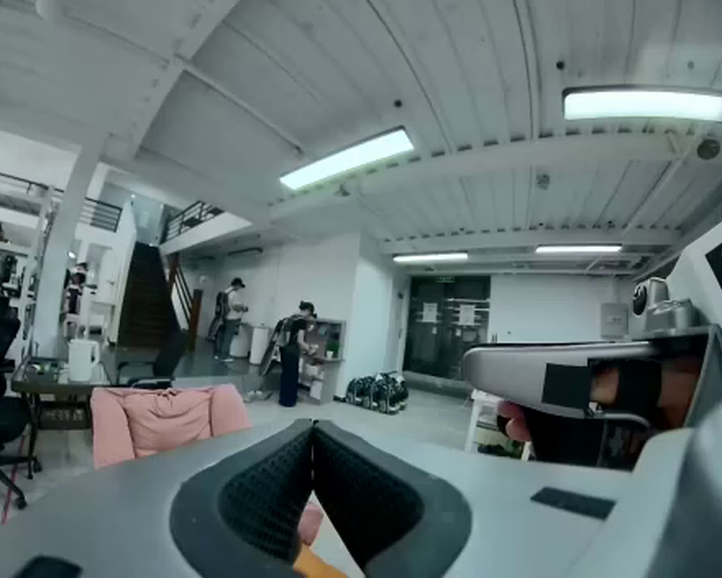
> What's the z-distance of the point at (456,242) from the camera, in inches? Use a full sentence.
The point at (456,242) is at a depth of 156.0 inches.
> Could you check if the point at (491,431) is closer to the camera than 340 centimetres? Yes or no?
yes
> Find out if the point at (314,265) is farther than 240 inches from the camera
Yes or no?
no
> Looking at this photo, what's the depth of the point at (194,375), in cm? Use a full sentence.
The distance between the lens and the point at (194,375) is 268.7 centimetres.
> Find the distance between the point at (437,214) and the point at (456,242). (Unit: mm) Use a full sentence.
As the crow flies, the point at (437,214) to the point at (456,242) is 826 millimetres.
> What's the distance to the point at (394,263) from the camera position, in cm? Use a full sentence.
Seen from the camera, the point at (394,263) lies at a depth of 534.9 centimetres.
